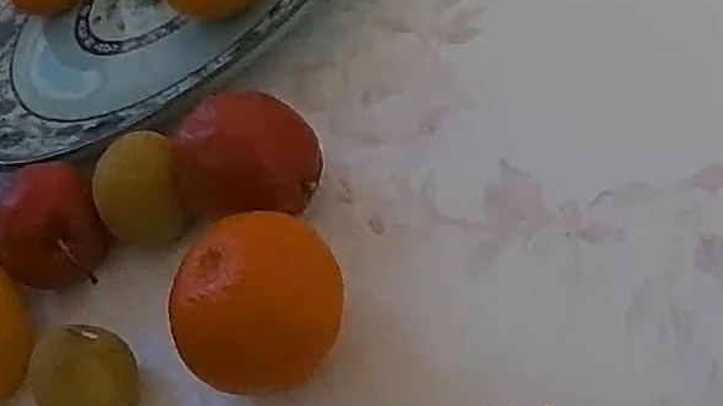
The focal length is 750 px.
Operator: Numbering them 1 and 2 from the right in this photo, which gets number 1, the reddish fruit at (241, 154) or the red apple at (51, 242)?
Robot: the reddish fruit
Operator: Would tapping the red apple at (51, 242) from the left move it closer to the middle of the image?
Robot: yes
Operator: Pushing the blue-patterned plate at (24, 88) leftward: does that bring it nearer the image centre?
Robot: no
